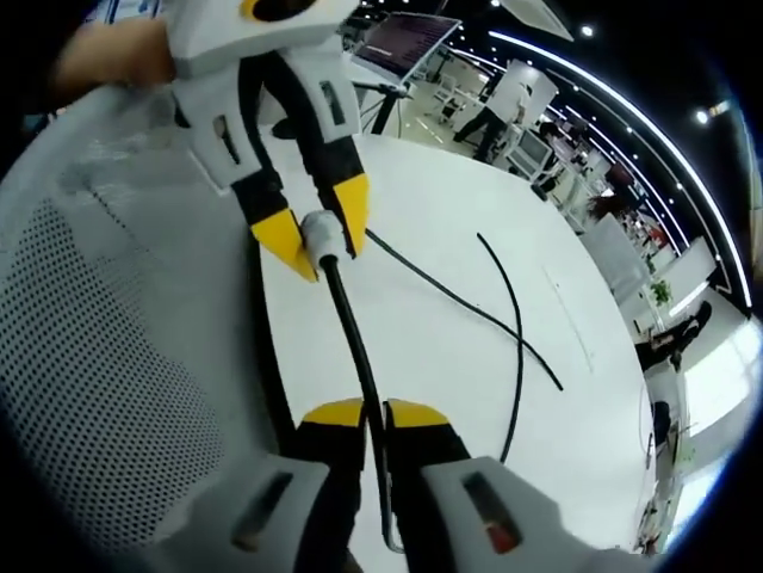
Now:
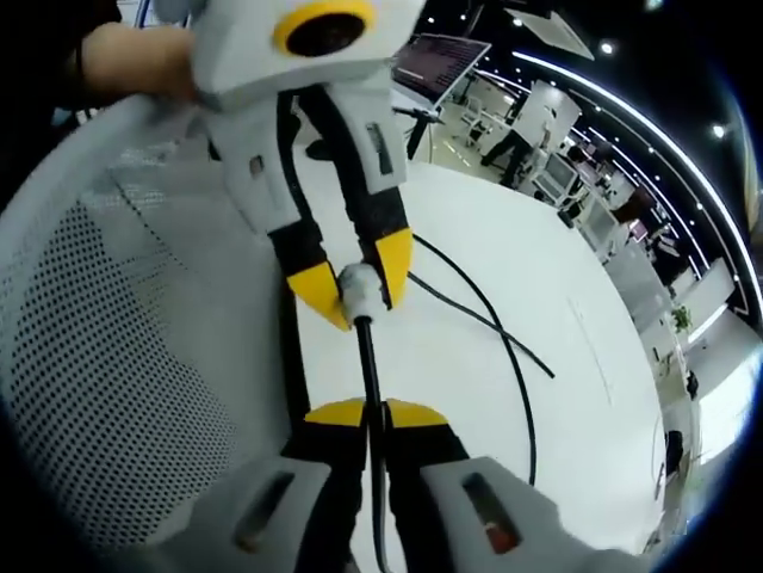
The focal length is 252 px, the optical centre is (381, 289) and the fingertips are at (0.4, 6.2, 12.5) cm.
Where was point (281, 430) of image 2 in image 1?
[262, 422]
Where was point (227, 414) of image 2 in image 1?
[207, 406]
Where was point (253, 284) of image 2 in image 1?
[221, 269]
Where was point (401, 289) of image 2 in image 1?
[361, 236]
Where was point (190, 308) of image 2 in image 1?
[162, 300]
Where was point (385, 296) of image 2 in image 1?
[348, 244]
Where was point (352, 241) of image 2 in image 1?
[312, 196]
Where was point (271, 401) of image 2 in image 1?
[246, 390]
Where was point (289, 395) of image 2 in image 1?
[263, 384]
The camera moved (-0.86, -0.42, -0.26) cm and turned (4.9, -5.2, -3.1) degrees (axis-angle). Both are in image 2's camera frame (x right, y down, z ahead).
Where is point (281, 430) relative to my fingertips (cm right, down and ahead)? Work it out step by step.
In image 1: (262, 422)
Lens distortion: too large to triangulate
Depth: about 18.4 cm
Right of the camera: about -8.7 cm
Down from the camera: about 12.3 cm
From the fingertips = (right, down, depth) - fingertips = (-8.7, 12.3, 18.4) - (0.4, 6.2, 12.5) = (-9.1, 6.1, 5.9) cm
Would the fingertips close on that exact spot? no
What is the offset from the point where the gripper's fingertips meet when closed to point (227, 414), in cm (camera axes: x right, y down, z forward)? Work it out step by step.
In image 1: (207, 406)
Lens distortion: too large to triangulate
Depth: about 17.2 cm
Right of the camera: about -13.6 cm
Down from the camera: about 11.1 cm
From the fingertips = (right, down, depth) - fingertips = (-13.6, 11.1, 17.2) - (0.4, 6.2, 12.5) = (-14.0, 4.9, 4.7) cm
Would the fingertips close on that exact spot? no
